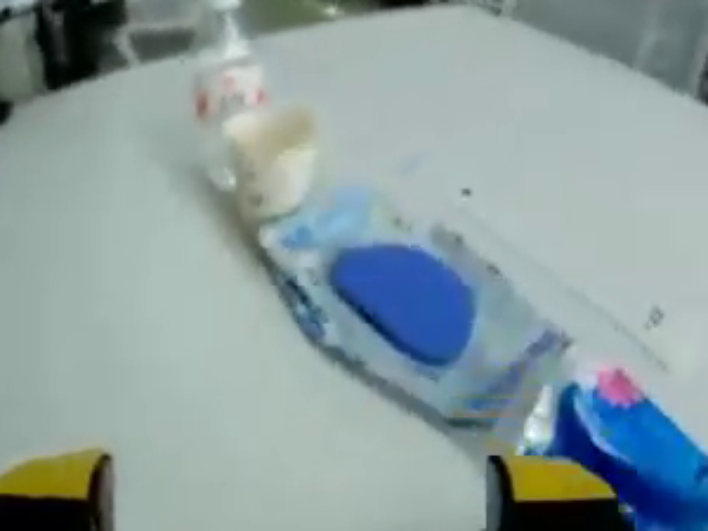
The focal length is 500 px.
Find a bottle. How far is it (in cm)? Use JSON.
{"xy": [230, 76], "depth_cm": 36.6}
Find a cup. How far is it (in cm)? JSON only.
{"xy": [272, 142], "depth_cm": 35.2}
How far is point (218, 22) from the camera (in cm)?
35.2
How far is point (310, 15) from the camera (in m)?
3.425
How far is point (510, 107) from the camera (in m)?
0.556
